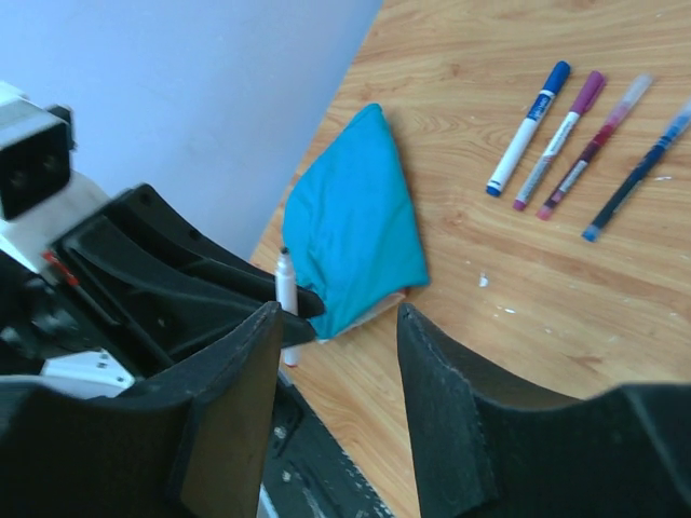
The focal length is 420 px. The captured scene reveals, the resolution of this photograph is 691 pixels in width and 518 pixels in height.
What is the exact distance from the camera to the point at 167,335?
0.221 metres

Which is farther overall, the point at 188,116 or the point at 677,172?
the point at 188,116

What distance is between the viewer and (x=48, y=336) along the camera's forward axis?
24.8 centimetres

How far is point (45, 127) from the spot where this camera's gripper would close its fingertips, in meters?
0.152

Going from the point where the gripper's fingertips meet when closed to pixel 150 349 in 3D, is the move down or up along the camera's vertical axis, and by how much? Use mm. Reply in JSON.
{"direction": "down", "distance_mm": 30}

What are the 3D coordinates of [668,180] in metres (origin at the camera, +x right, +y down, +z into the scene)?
(0.242, -0.056, 0.309)

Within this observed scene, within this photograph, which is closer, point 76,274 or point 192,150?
point 76,274

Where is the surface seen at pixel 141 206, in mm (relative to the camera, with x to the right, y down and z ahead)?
(-106, -26, 220)

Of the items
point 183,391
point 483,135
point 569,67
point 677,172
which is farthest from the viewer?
point 483,135

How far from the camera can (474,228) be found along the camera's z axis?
0.426 m

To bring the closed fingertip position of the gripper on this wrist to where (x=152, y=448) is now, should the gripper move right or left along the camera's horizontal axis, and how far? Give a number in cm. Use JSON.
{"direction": "left", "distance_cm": 1.7}

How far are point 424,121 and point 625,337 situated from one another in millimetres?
361

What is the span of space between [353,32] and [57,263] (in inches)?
30.65

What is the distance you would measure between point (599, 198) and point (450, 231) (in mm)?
144

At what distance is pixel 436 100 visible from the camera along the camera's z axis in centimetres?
54.9

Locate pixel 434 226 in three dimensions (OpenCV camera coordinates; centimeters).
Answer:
(10.3, -3.4, 46.9)

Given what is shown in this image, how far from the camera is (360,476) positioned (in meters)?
0.416

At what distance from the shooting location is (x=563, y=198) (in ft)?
1.201

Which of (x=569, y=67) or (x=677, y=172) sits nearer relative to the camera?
(x=677, y=172)

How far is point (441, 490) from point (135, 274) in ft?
0.553

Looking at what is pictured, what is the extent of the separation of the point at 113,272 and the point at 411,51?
589 mm

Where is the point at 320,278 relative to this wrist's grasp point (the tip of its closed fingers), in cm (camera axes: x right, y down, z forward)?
(-2.3, 1.0, 40.2)

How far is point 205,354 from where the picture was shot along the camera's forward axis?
9.7cm

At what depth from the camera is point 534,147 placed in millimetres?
407

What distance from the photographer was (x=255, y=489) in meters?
0.105

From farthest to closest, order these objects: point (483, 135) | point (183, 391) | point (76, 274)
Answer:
point (483, 135) → point (76, 274) → point (183, 391)

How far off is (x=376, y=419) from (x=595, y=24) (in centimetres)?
45.0
